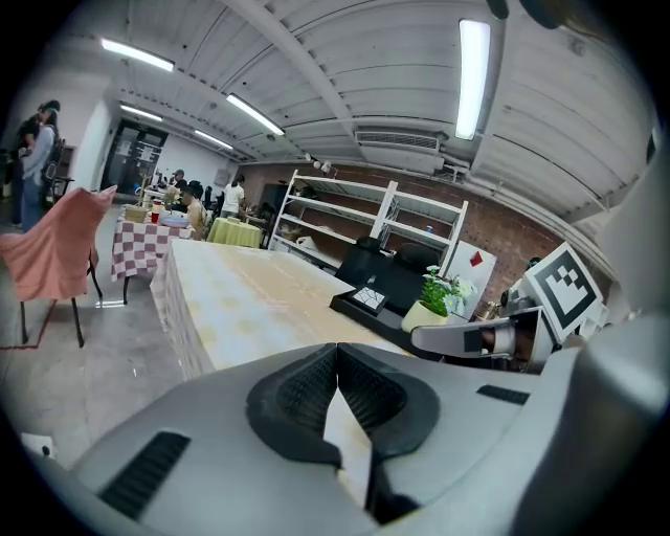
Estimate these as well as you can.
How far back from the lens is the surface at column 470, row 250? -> I'd say 152.7 cm.
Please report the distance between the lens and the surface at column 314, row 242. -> Estimated at 308.5 cm.
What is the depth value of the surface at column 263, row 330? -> The surface at column 263, row 330 sits about 23.4 cm away.
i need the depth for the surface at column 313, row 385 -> About 7.2 cm.
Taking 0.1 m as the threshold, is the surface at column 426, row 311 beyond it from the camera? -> yes
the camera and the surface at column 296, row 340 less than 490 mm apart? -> yes
